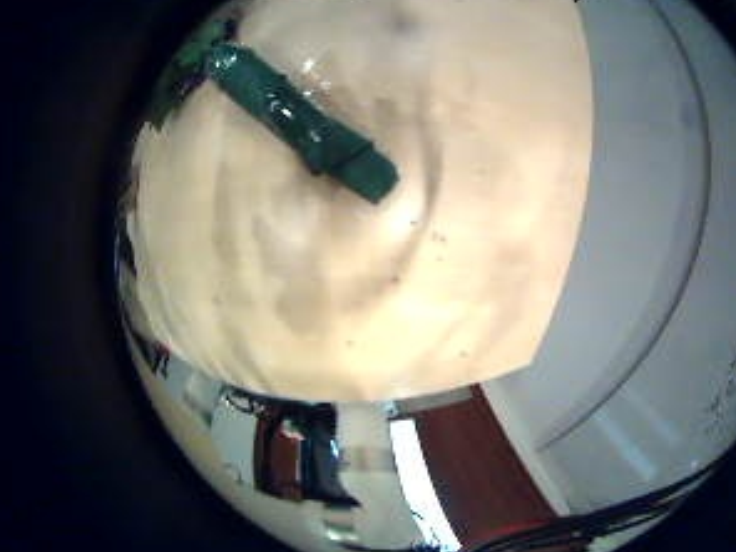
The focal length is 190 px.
### How far back from the lens is point 374,334, in millimetres? Leave out the unit.
230

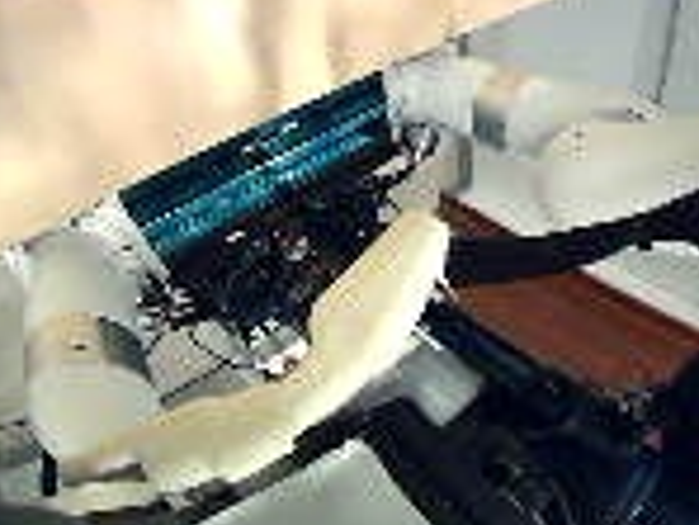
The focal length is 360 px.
### How far back from the lens is point 304,2, in millimetres? Leave out the unit.
246

